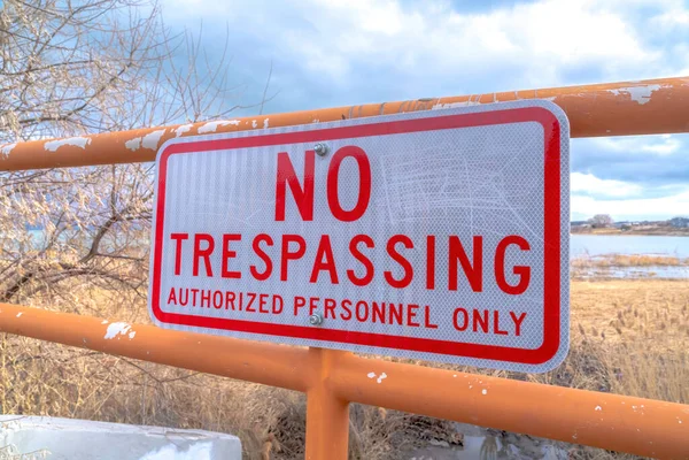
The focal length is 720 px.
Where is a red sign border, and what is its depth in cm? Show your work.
Location: (381, 338)
Edge pixels: (157, 235), (560, 242)
Size in the image = √((560 - 157)² + (242 - 235)²) = 403 px
Actual size ≈ 54.0 cm
Distance from the camera = focal length × actual size / size in the image = 720 × 54.0 / 403 = 96.5 cm
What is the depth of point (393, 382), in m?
1.021
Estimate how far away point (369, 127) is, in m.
1.059
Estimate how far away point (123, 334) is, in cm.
130.8
